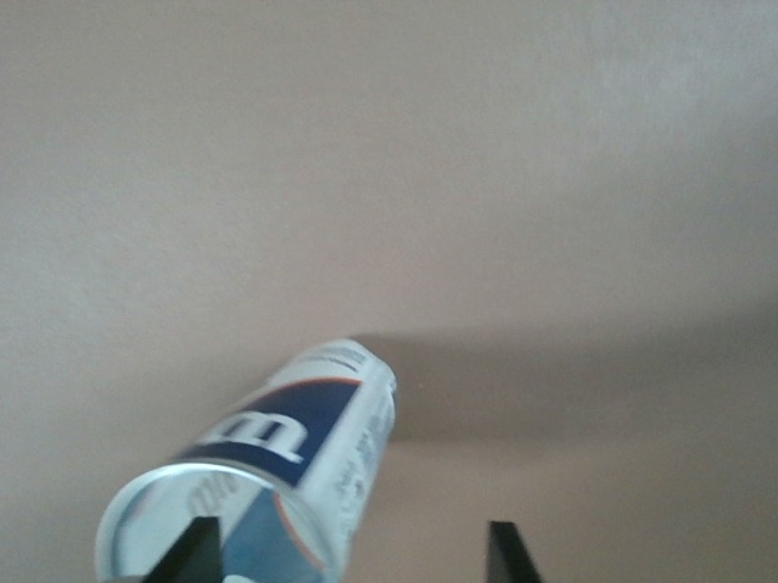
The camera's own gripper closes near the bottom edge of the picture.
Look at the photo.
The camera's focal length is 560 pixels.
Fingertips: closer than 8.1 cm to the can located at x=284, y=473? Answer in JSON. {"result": true}
